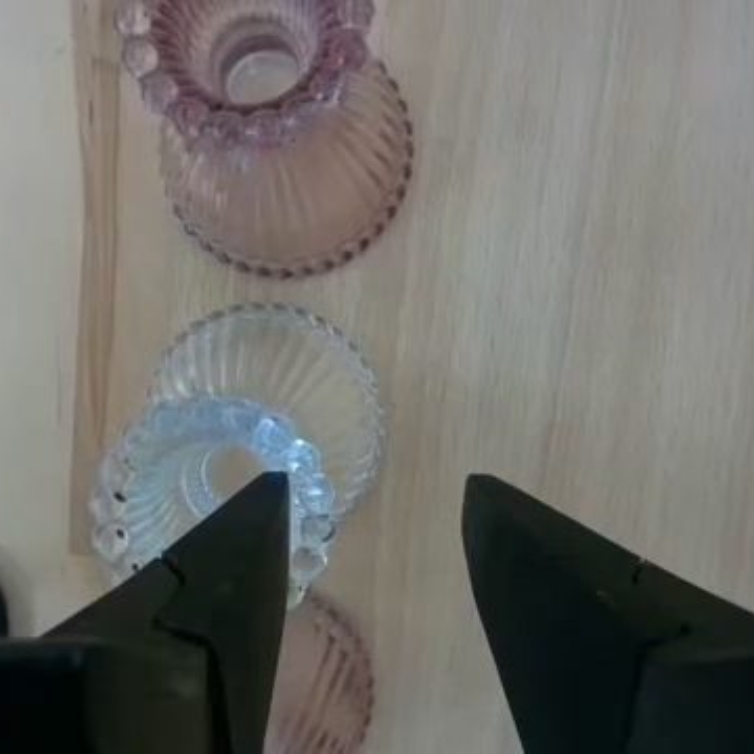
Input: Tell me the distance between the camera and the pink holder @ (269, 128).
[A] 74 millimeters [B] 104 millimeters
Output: B
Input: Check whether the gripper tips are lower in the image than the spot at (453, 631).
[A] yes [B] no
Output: B
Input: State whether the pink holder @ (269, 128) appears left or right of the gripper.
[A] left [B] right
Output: A
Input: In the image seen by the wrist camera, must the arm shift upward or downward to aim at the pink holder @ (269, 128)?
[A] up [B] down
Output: A
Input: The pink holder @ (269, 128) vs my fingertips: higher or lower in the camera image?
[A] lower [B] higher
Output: B
